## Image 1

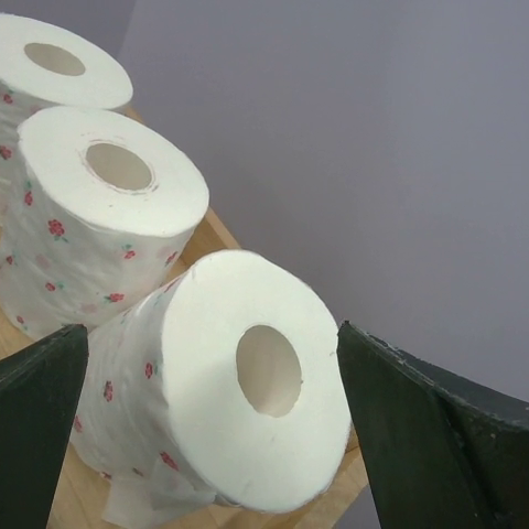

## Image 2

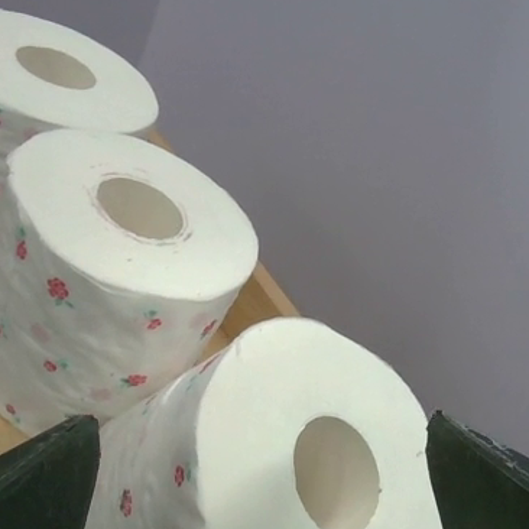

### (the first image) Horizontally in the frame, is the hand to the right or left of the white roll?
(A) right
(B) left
(A)

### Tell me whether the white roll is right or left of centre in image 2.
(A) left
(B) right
(A)

